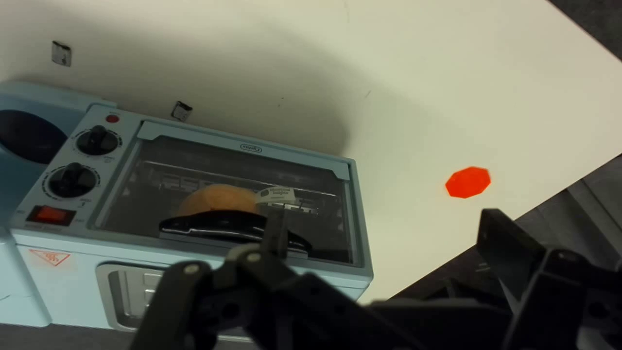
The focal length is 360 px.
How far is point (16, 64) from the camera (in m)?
0.387
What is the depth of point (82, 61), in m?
0.386
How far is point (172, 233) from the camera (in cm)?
30.7
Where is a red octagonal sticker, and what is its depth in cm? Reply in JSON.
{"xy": [467, 182], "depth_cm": 52.4}
